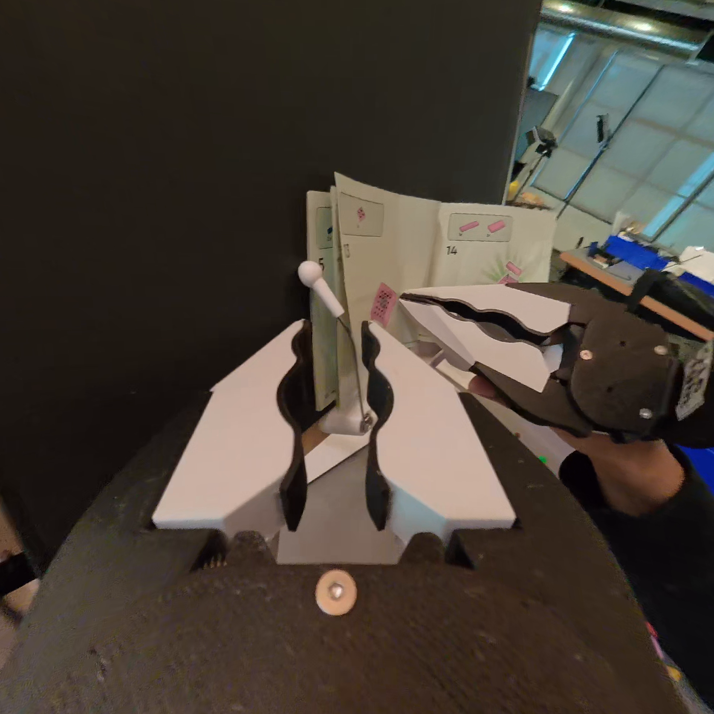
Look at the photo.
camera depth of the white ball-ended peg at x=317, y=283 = 14 centimetres
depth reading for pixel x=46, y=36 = 6 centimetres
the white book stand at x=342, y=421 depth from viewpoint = 19 centimetres
